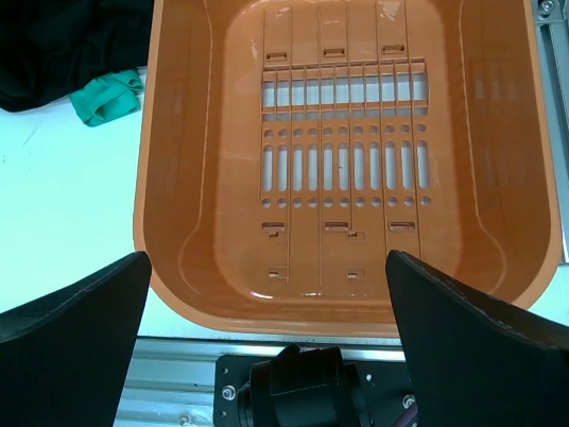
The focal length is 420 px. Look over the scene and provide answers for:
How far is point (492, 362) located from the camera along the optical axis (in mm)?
81

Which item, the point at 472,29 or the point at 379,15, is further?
the point at 379,15

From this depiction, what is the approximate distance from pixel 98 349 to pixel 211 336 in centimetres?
33.2

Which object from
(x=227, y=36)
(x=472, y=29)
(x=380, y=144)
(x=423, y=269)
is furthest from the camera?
(x=227, y=36)

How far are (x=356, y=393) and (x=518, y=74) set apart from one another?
25.1 cm

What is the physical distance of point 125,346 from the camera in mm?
127

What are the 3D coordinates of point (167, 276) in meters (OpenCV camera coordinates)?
(-0.081, 0.044, 0.283)

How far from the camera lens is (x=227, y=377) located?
0.407 m

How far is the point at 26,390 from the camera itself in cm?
7.5

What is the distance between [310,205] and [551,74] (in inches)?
10.90

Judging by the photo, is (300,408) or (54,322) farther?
(300,408)

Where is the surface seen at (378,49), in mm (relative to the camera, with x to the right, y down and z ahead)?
(102, -179, 453)

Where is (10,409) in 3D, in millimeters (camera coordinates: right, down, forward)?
(-49, 35, 71)

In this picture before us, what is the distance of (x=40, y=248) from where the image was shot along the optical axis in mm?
468

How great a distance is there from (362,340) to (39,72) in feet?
1.547

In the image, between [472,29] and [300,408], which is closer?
[300,408]

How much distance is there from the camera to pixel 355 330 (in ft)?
0.844

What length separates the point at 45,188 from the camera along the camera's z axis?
485mm

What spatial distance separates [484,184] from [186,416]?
356mm

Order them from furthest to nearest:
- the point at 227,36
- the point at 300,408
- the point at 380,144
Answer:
the point at 227,36 → the point at 380,144 → the point at 300,408

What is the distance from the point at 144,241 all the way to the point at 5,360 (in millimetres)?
214

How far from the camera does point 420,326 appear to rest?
0.119 meters

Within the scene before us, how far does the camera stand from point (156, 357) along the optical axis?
425 mm
